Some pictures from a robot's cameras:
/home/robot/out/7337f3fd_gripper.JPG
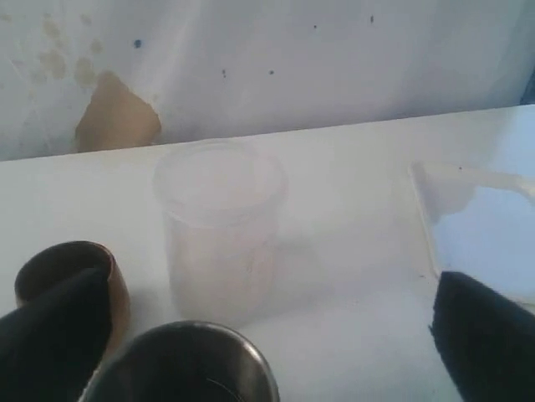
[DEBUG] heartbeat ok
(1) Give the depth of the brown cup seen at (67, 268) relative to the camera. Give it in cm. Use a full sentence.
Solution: From the look of it, the brown cup seen at (67, 268) is 34.0 centimetres from the camera.
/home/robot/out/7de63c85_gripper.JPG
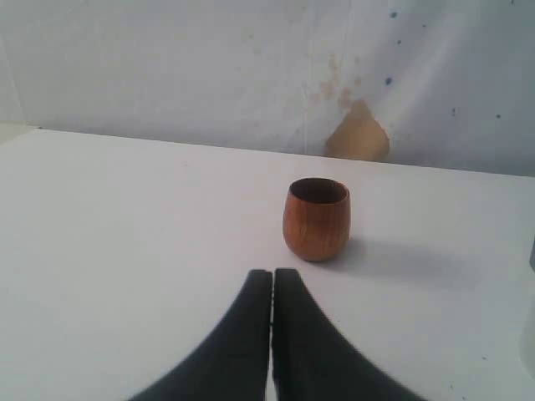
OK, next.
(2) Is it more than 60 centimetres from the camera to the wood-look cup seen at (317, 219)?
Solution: no
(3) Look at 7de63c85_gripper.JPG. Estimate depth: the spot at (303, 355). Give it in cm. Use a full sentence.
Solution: Along the camera's viewing axis, the spot at (303, 355) is 7.3 centimetres out.
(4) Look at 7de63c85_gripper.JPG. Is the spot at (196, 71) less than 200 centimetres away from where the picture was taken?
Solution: yes
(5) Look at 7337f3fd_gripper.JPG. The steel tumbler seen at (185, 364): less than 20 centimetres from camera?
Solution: no
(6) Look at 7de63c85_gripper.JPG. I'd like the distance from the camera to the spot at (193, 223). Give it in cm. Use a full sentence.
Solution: The range from the camera to the spot at (193, 223) is 52.8 centimetres.
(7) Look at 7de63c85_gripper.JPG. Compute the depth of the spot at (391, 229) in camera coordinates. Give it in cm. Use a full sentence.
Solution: Looking through the camera, the spot at (391, 229) is about 53.4 centimetres away.
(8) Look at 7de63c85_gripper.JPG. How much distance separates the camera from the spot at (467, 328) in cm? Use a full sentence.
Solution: Relative to the camera, the spot at (467, 328) sits at a depth of 38.2 centimetres.
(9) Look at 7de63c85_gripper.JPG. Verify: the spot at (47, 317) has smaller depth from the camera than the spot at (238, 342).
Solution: no
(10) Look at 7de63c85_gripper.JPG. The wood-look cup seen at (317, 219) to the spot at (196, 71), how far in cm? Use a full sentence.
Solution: The distance from the wood-look cup seen at (317, 219) to the spot at (196, 71) is 43.3 centimetres.
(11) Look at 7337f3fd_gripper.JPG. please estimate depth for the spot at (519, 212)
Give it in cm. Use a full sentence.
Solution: The range from the camera to the spot at (519, 212) is 53.7 centimetres.
